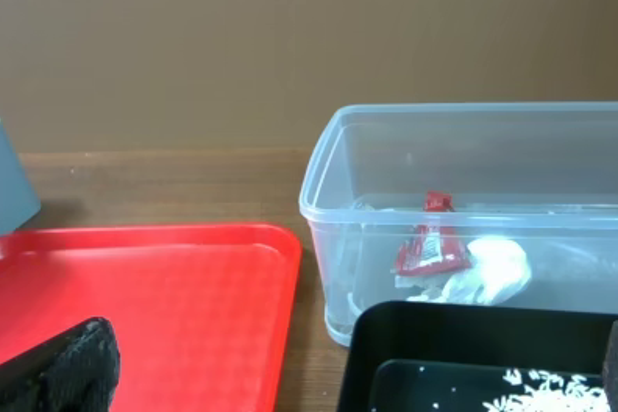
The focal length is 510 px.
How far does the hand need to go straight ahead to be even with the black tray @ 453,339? 0.166 m
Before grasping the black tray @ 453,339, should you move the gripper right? Yes
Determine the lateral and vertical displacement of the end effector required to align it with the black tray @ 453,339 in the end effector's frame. 0.056 m right; 0.161 m down
